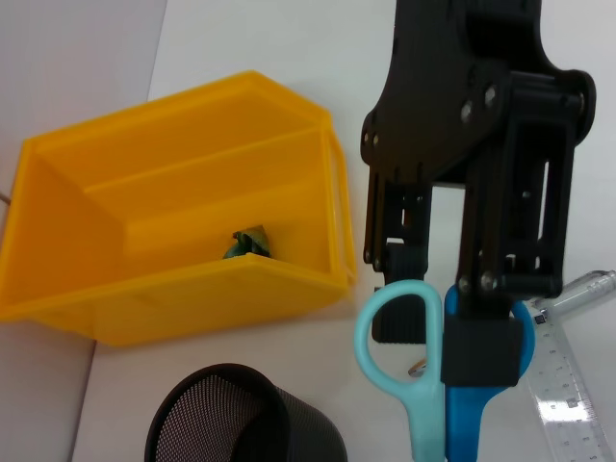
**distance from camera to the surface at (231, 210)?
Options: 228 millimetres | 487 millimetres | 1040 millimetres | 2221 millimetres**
487 millimetres

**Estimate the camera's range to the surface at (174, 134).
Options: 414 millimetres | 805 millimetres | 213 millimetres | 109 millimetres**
414 millimetres

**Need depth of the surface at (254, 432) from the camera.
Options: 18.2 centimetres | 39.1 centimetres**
39.1 centimetres

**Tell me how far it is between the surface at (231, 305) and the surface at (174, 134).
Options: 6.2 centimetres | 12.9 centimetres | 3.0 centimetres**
12.9 centimetres

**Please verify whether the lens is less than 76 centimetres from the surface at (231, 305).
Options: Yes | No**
Yes

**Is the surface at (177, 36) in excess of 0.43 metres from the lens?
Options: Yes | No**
Yes

